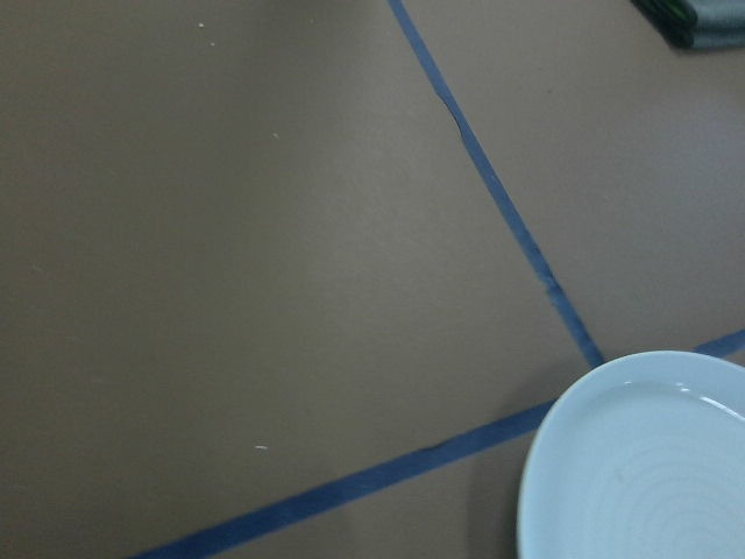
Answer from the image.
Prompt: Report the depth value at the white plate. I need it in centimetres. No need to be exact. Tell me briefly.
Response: The camera depth at the white plate is 24 cm.

